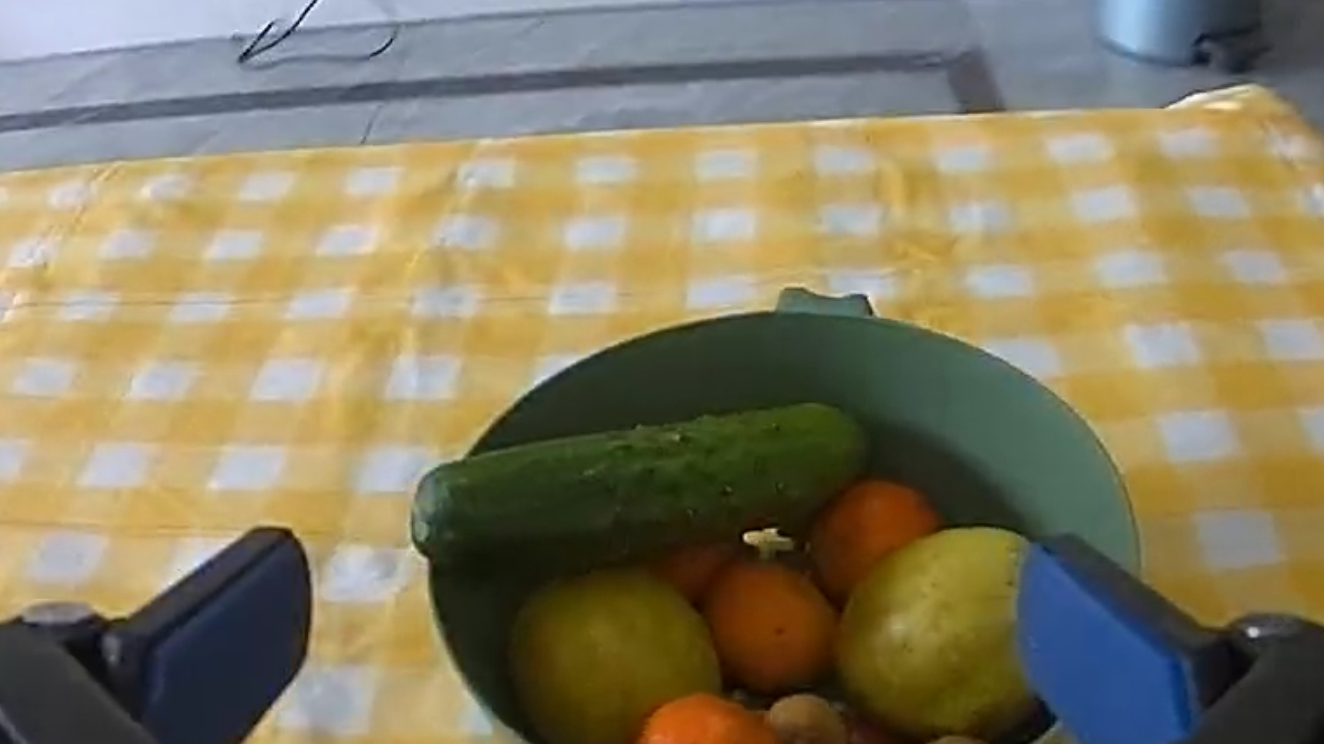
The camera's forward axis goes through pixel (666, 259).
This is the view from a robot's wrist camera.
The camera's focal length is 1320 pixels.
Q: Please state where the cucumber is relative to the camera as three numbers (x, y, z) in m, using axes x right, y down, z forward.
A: [-0.020, 0.072, 0.356]
